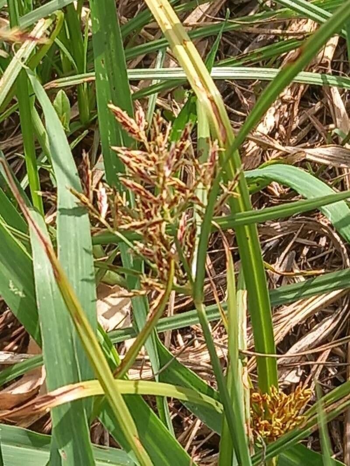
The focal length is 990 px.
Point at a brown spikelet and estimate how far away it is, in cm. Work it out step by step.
Location: (127, 123)
Opposite edges: (109, 103), (144, 140)
Span in the image = √((144 − 109)² + (140 − 103)²) = 51 px
Physical span ≈ 1.5 cm
Depth = focal length × physical span / span in the image = 990 × 1.5 / 51 = 29.1 cm
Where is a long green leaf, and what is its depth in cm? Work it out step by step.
Location: (81, 281)
Opposite edges: (30, 74), (72, 463)
Span in the image = √((72 − 30)² + (463 − 74)²) = 391 px
Physical span ≈ 13.7 cm
Depth = focal length × physical span / span in the image = 990 × 13.7 / 391 = 34.7 cm
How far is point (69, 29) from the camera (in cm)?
46.3
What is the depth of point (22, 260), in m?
0.369
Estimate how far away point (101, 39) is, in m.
0.385
